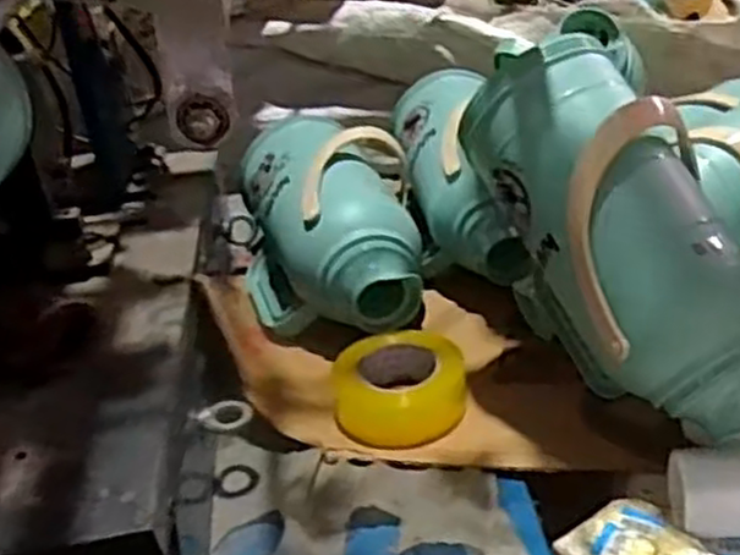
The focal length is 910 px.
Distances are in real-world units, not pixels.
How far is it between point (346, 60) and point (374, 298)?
0.528 meters

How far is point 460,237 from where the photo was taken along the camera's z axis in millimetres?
1008

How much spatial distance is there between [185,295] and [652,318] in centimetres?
40.8

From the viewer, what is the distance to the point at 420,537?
2.484 feet

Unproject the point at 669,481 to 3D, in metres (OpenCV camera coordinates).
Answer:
(0.244, 0.166, 0.717)

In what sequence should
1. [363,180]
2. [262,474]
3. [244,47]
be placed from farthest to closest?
[244,47]
[363,180]
[262,474]

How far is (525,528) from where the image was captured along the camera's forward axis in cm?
74.9

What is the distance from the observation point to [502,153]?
756 millimetres

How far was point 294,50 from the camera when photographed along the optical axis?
4.343 feet

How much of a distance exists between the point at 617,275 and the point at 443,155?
39.9 cm

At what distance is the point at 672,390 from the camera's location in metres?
0.691

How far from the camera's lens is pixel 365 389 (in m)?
0.876

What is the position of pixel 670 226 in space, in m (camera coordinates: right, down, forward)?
(0.233, -0.040, 0.683)

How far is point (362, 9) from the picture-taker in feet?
4.232

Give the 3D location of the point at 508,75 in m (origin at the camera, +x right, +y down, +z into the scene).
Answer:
(0.114, -0.167, 0.743)

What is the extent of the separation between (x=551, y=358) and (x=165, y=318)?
1.236 feet

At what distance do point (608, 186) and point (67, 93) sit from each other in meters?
0.681

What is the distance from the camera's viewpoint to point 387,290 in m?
0.930

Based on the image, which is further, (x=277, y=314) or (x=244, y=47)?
(x=244, y=47)

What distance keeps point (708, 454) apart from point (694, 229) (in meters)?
0.177

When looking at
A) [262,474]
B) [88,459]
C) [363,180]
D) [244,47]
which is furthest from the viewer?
[244,47]

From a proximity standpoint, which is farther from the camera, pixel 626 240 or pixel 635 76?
pixel 635 76

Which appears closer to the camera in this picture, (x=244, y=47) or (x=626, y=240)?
(x=626, y=240)
